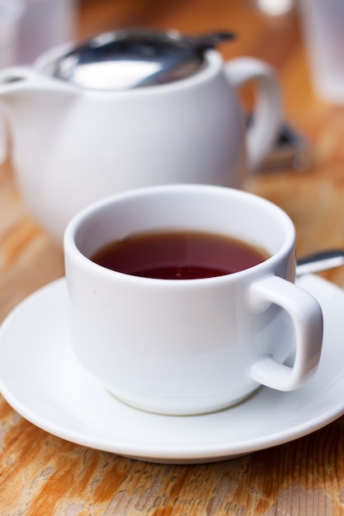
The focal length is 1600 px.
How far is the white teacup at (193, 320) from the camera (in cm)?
60.9
